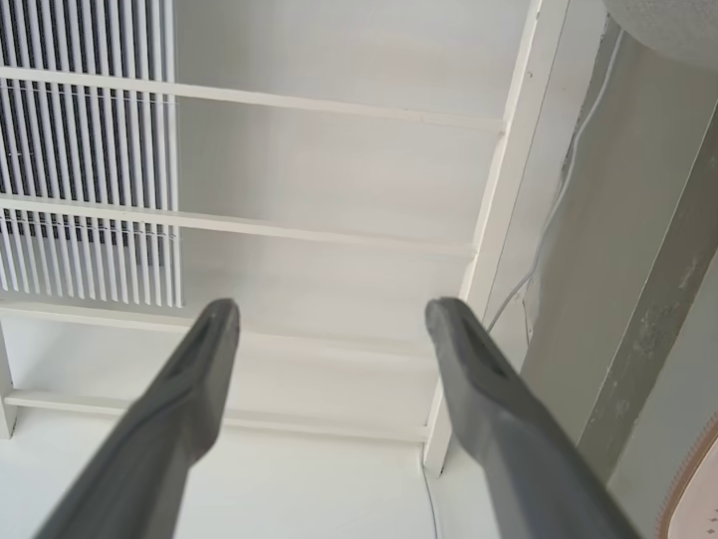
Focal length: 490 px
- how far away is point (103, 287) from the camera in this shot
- 84.0 cm
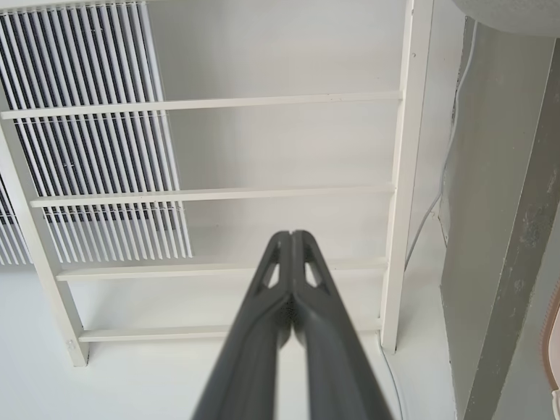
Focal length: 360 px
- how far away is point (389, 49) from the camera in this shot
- 69.9 cm
